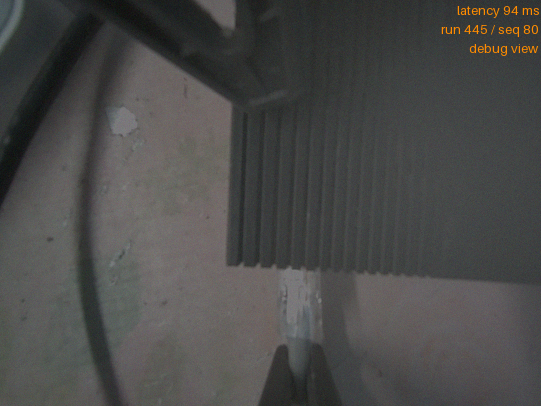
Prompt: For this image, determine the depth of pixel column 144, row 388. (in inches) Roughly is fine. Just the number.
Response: 4

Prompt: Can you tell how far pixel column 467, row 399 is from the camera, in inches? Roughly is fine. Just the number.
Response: 4

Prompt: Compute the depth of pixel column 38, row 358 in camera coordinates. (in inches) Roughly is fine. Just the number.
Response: 5

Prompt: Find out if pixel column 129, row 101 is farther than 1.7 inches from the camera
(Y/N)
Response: Y

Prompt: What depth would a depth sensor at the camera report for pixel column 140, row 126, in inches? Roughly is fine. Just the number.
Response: 4

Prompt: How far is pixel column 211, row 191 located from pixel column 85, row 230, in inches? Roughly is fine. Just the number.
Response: 2

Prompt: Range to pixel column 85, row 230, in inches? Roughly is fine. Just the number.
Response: 4

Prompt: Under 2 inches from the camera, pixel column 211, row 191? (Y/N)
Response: N

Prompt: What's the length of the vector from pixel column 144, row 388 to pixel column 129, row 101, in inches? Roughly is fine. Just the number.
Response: 4

